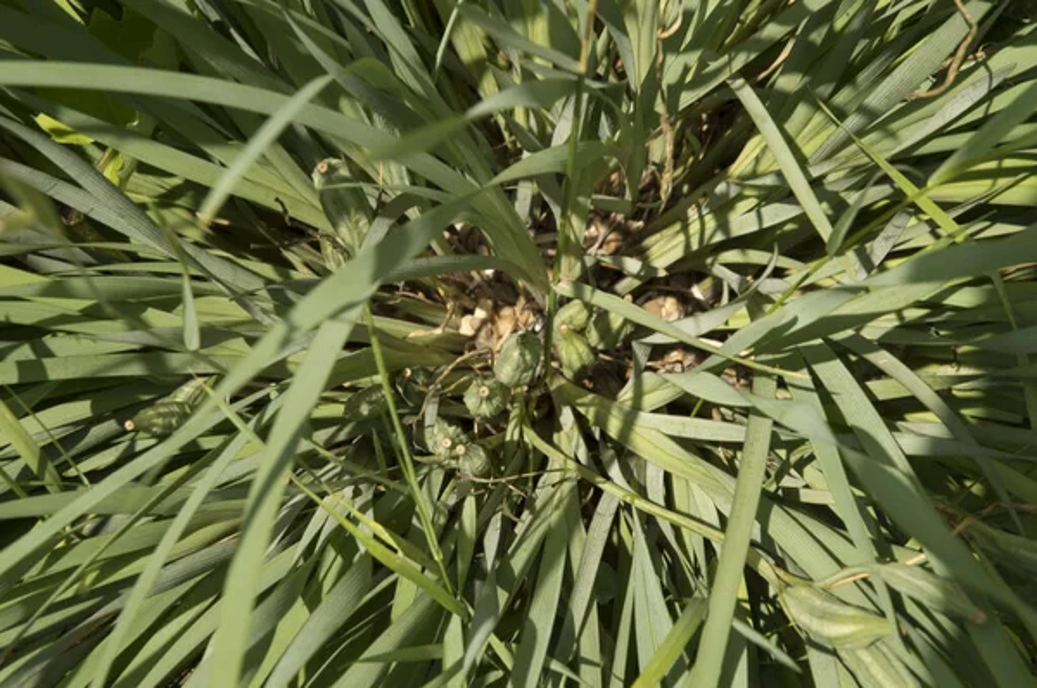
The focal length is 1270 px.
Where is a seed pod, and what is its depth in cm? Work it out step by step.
Location: (930, 592)
Endpoints: (877, 566), (986, 617)
Apparent size = √((986 − 877)² + (617 − 566)²) = 120 px
Physical size ≈ 4.5 cm
Distance = focal length × physical size / apparent size = 1270 × 4.5 / 120 = 47.6 cm
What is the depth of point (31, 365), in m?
0.612
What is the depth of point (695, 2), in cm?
60.6
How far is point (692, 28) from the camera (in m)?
0.617
